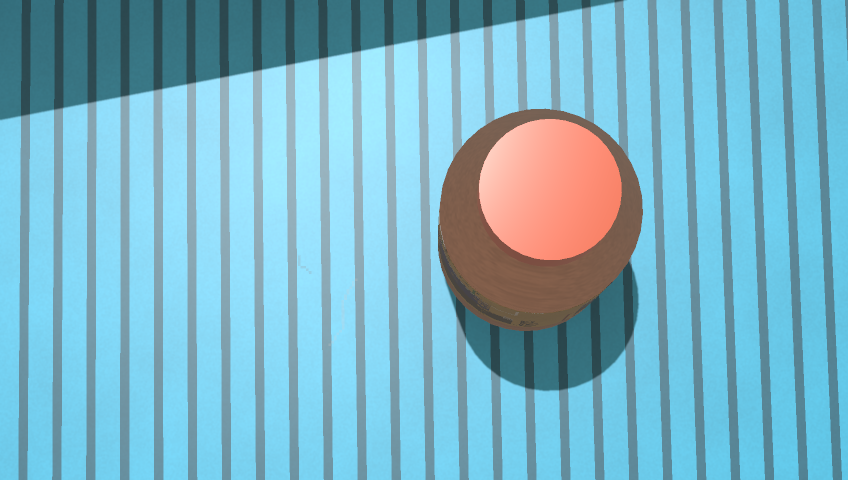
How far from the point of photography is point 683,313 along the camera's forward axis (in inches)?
19.31

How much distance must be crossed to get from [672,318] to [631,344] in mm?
13

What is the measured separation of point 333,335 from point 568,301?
8.9cm

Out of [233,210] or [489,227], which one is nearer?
[489,227]

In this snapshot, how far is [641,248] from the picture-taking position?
492 millimetres

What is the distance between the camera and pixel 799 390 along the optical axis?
0.49 metres

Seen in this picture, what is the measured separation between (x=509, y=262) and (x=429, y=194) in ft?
0.29

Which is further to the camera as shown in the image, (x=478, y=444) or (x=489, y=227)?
(x=478, y=444)

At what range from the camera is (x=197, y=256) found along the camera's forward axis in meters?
0.49

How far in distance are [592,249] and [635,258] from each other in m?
0.09

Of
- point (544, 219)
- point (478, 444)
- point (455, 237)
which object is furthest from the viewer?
point (478, 444)

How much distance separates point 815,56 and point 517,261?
13.4 centimetres

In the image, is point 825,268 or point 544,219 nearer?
point 544,219

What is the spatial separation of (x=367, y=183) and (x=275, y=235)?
0.091 feet

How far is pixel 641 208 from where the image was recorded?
0.42 m

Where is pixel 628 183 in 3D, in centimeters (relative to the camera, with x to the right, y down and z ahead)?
(4.6, -1.3, 41.9)

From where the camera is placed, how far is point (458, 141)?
496mm

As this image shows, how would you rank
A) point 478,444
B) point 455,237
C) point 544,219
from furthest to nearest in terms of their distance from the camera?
point 478,444 → point 455,237 → point 544,219

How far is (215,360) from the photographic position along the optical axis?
48.9 centimetres

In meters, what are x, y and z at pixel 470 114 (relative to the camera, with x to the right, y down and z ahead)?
(0.012, -0.033, 0.497)

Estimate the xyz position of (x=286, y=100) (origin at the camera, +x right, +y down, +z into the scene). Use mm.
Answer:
(-36, -37, 497)

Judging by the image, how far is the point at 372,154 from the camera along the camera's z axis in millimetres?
495

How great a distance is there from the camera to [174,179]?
0.49 meters
